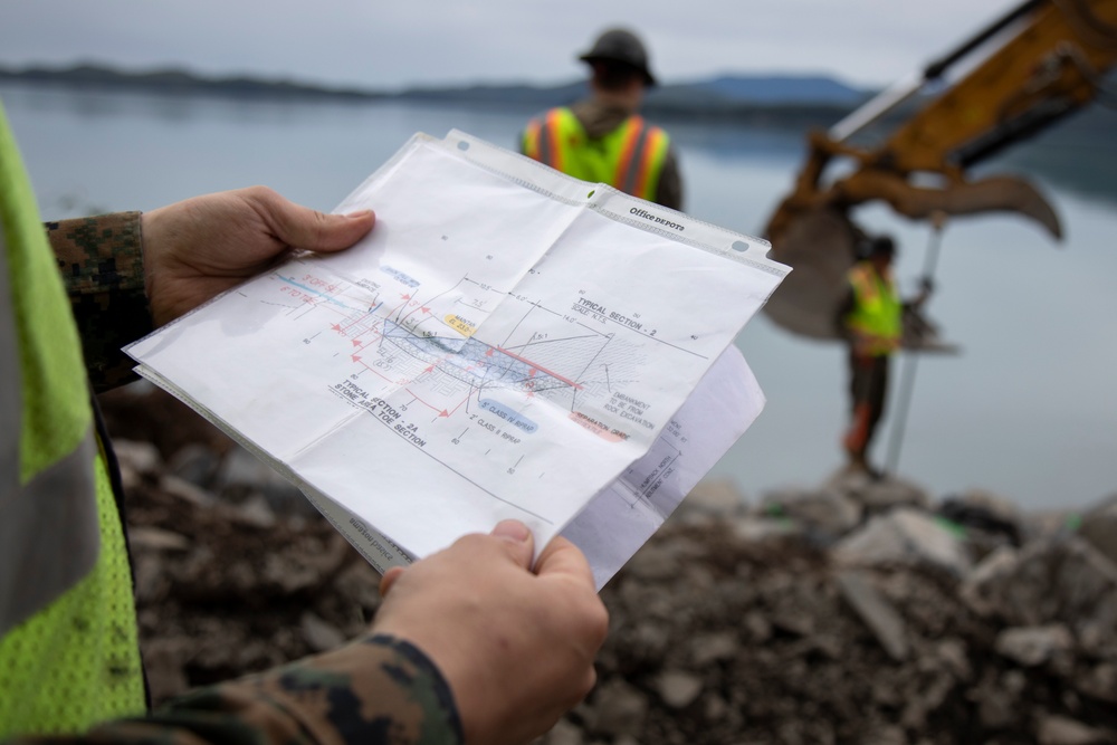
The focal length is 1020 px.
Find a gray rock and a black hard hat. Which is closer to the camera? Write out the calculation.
Gray rock: at (904, 543), depth ≈ 483.0 cm
Black hard hat: at (621, 51), depth ≈ 426.0 cm
Comparison: 426.0 < 483.0
Answer: black hard hat
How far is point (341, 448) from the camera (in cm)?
201.5
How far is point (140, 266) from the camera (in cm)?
224.8
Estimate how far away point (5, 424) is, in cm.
165.5
